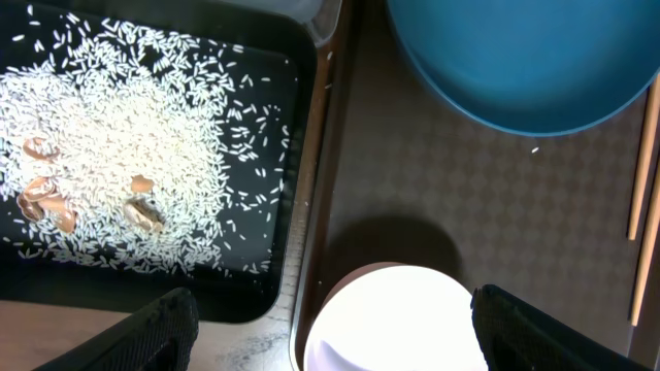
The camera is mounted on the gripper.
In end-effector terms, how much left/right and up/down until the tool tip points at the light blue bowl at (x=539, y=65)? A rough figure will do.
right 157 millimetres / up 44 millimetres

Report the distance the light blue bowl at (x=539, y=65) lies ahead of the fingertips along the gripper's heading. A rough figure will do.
196 millimetres

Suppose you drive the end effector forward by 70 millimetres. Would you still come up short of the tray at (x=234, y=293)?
yes

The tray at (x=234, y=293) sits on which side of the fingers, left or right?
left

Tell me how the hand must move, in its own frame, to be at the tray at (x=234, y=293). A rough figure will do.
left 69 millimetres / down 100 millimetres / forward 108 millimetres

